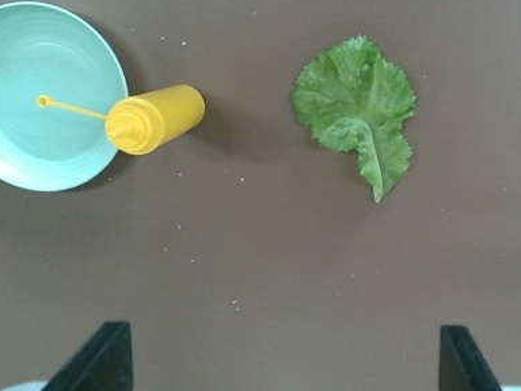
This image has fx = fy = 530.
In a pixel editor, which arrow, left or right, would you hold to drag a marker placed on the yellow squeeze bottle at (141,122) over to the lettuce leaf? right
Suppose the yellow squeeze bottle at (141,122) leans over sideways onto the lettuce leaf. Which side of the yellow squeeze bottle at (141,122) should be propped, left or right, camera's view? right
